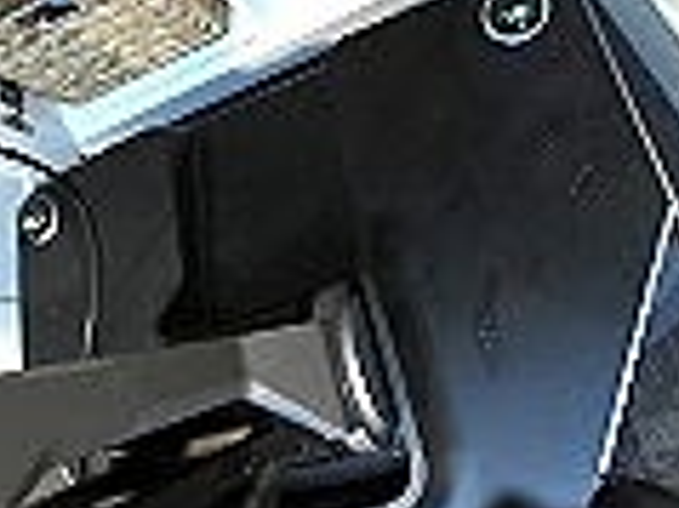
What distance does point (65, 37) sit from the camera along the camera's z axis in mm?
663

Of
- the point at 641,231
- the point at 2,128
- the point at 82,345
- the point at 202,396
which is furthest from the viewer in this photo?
the point at 2,128

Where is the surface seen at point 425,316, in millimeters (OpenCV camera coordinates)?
(70, 51, 401)

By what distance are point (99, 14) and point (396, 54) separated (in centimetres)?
41.5

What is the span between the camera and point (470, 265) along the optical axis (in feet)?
1.302

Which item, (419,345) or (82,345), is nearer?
(419,345)

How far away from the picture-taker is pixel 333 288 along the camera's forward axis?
0.373 metres

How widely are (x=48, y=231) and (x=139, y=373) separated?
463 mm

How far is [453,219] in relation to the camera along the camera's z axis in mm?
410

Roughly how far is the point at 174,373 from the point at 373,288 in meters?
0.198

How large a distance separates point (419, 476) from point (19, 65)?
73.4 centimetres

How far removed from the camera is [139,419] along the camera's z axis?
0.618 feet

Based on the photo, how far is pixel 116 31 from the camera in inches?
26.56

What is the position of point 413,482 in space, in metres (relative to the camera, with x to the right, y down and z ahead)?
(0.054, 0.166, 0.360)

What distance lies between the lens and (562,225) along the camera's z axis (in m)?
0.377

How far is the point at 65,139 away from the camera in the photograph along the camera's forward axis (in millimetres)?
822

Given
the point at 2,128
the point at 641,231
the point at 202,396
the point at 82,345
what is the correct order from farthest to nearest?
the point at 2,128
the point at 82,345
the point at 641,231
the point at 202,396

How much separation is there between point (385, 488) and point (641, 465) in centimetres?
37.8

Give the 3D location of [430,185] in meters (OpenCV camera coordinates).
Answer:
(0.078, -0.058, 0.423)

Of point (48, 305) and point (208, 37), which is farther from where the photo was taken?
point (208, 37)

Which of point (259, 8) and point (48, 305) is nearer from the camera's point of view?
point (48, 305)

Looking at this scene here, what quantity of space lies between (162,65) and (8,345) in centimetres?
45.2

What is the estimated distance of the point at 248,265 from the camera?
50.5cm
